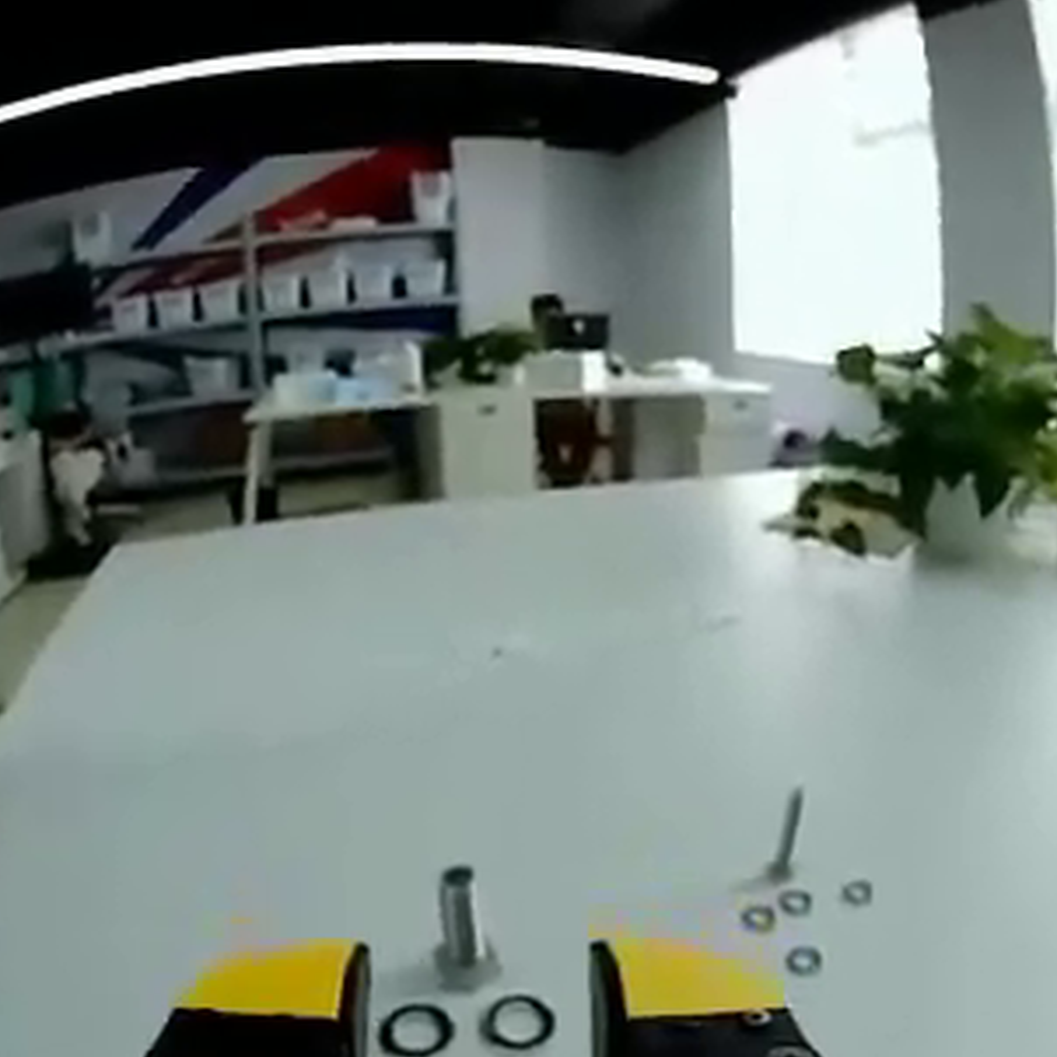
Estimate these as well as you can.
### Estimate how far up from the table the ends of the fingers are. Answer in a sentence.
I'd estimate 0.199 m.

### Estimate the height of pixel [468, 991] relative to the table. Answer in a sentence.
Its height is 0.000 m.

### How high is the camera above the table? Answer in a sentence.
It's 0.295 m up.

